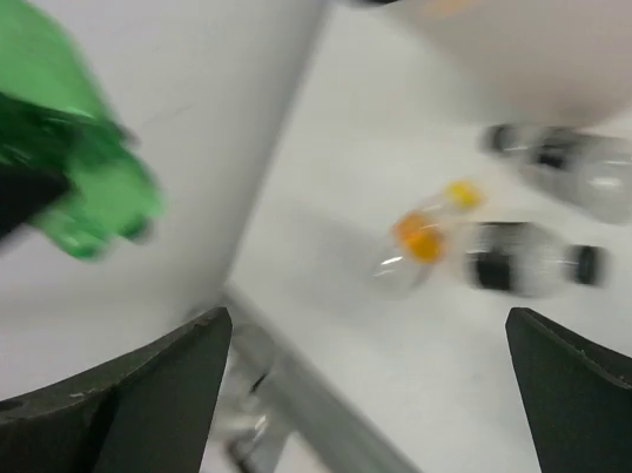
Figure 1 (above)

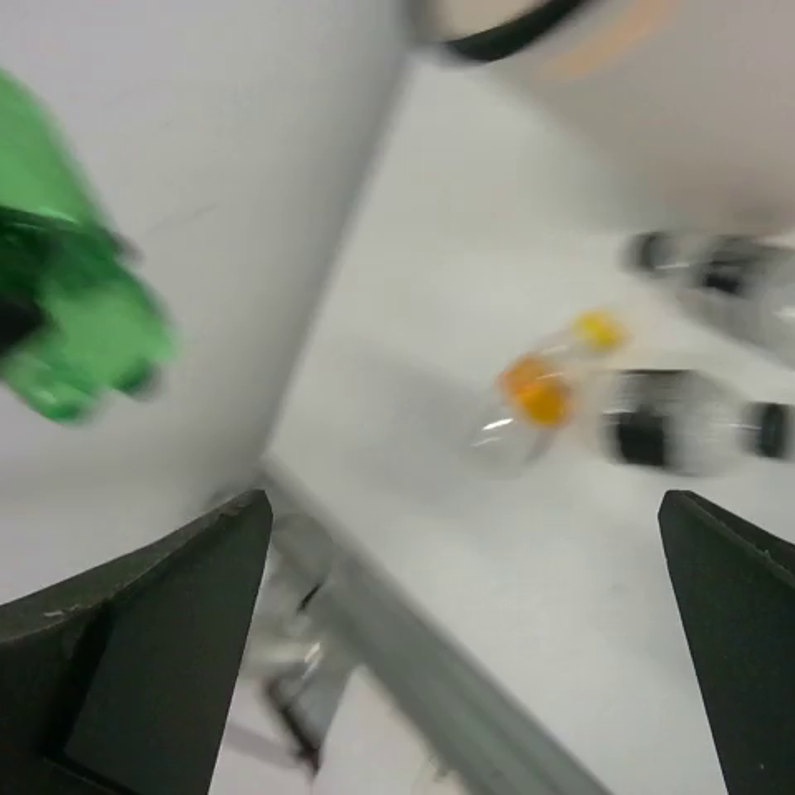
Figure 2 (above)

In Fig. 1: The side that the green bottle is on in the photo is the left.
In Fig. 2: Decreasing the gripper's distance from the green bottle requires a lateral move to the left.
